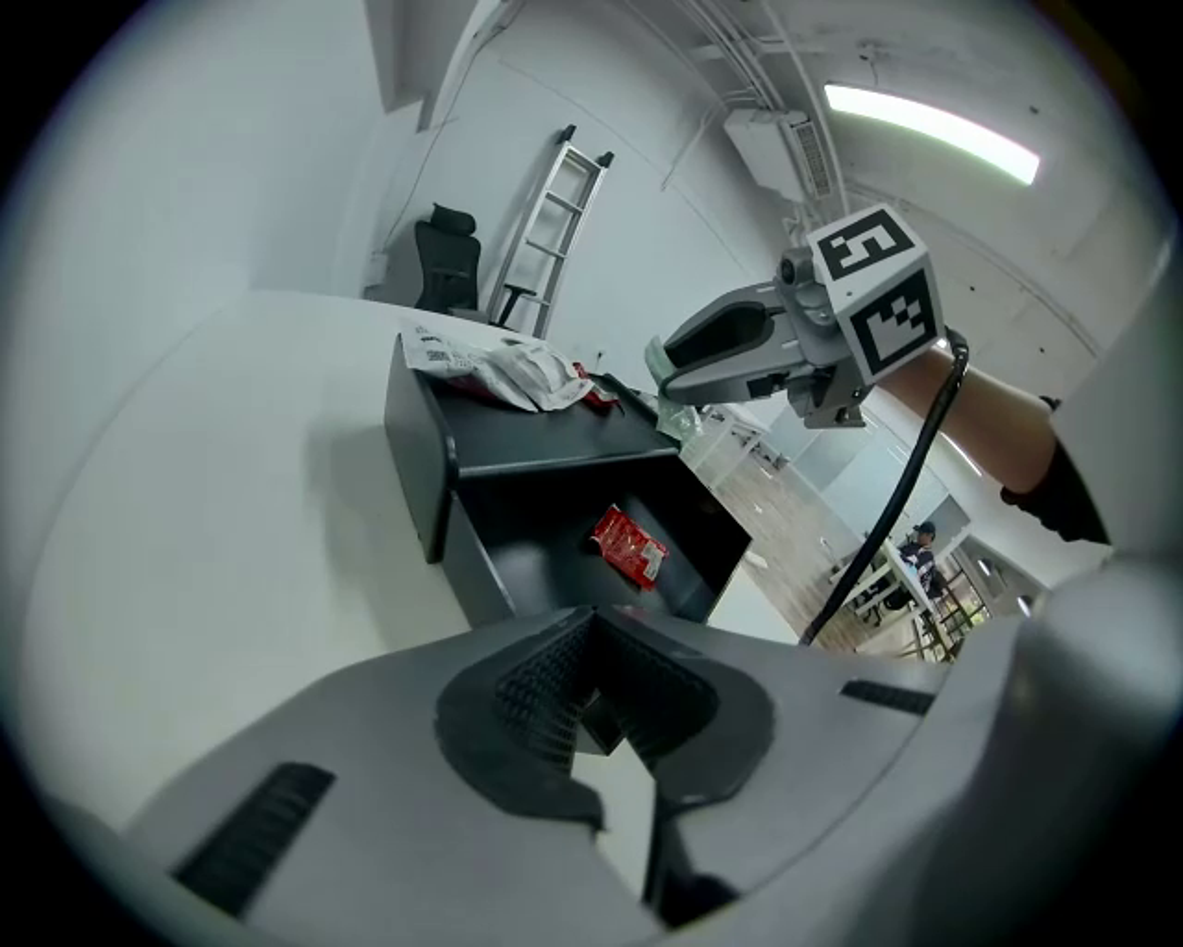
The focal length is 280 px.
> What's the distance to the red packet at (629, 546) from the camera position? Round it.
Close to 23 centimeters.
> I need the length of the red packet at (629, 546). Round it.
It's about 7 centimeters long.
